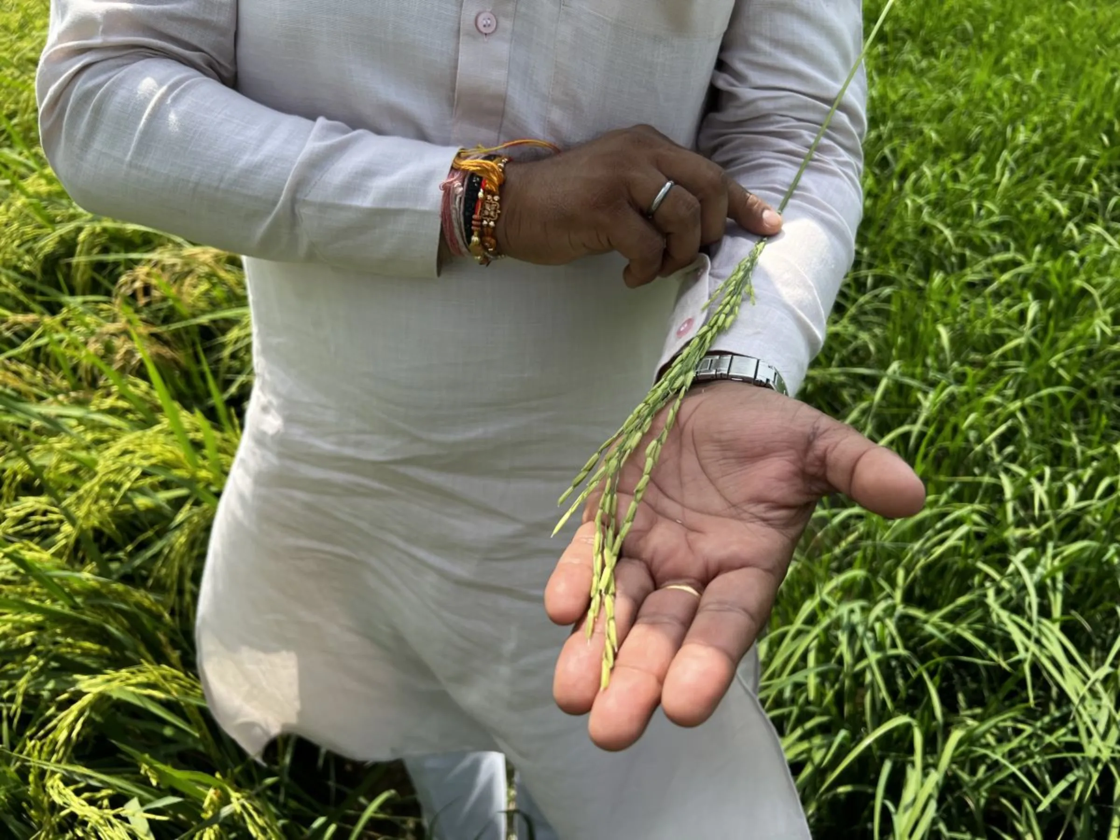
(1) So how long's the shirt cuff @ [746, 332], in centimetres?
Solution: 10.1 centimeters.
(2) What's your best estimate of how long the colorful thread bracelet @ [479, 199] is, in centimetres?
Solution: 7.7 centimeters.
